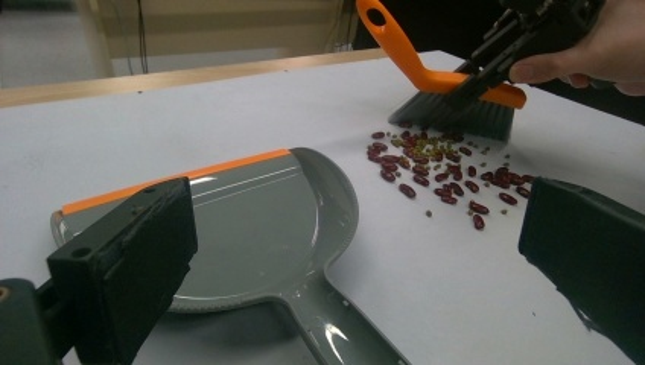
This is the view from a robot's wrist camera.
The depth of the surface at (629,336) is 6.6 cm.
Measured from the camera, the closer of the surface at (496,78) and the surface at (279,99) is the surface at (496,78).
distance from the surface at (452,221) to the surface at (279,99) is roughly 24.7 cm
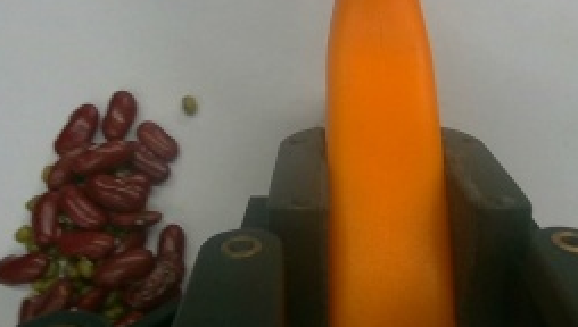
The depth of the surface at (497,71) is 17.7 cm.
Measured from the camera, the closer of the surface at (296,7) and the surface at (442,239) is the surface at (442,239).
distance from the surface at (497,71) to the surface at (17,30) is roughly 16.2 cm
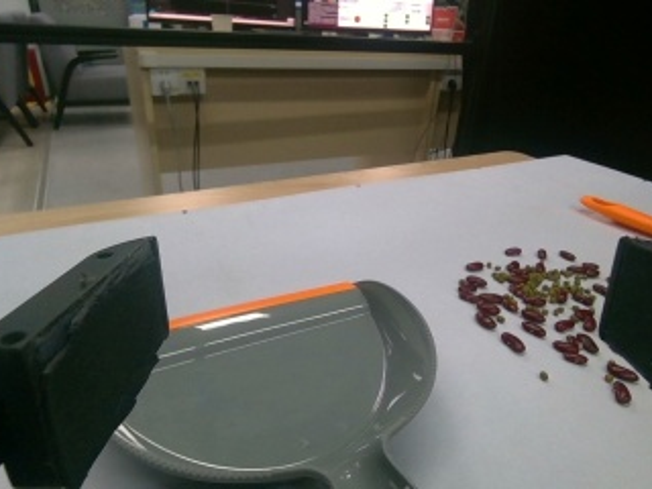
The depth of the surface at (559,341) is 27.5 cm.
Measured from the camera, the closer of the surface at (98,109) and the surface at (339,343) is the surface at (339,343).
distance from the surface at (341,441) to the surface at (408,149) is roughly 177.2 cm
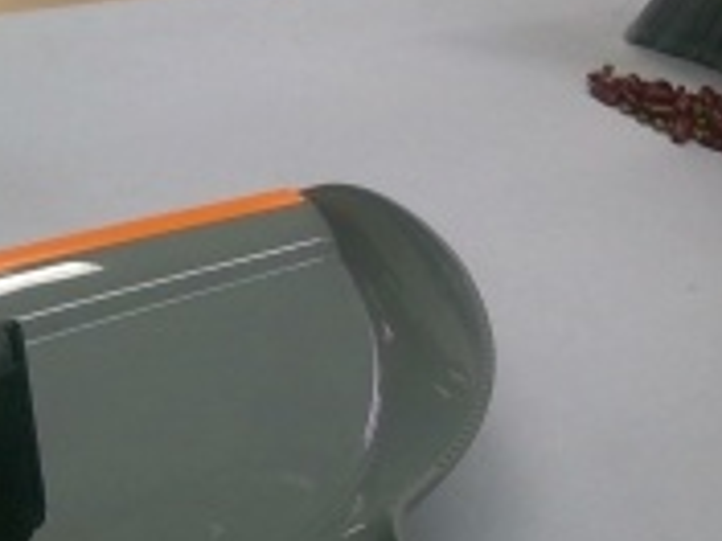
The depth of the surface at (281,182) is 31.2 cm.
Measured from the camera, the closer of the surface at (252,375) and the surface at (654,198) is the surface at (252,375).
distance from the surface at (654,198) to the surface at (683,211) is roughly 1.2 cm
